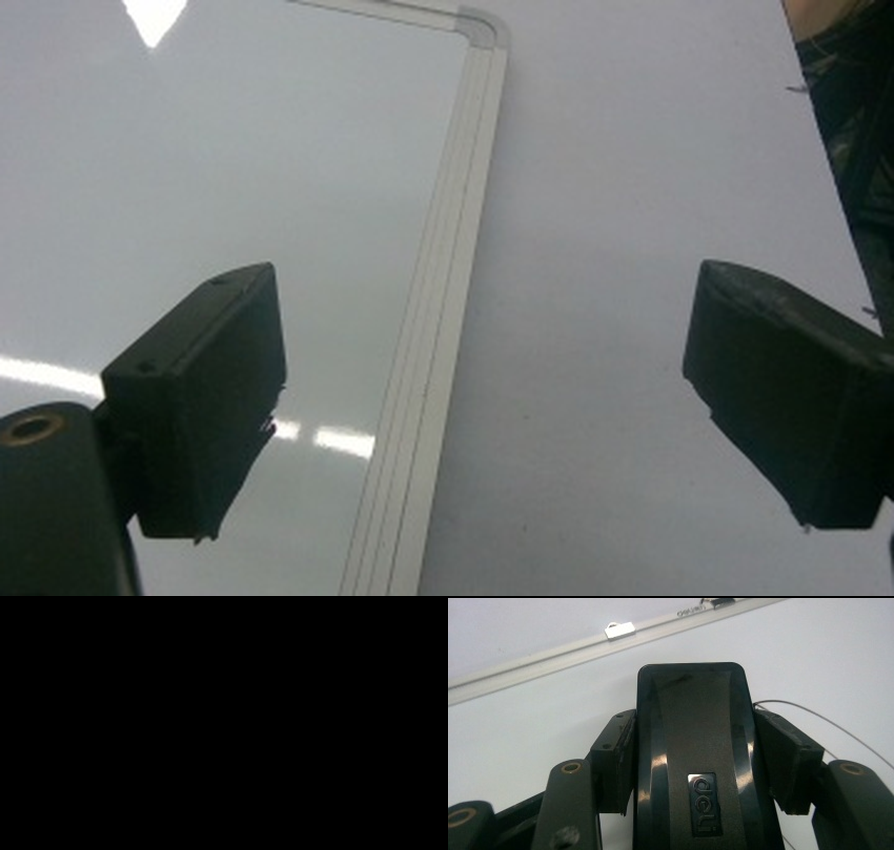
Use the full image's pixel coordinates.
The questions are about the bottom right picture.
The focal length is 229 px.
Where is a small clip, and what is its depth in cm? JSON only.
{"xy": [619, 630], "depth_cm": 14.4}
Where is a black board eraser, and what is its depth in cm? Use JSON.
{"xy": [692, 715], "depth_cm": 8.4}
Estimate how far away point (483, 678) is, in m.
0.128
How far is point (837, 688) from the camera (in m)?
0.154
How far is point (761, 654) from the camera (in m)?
0.156
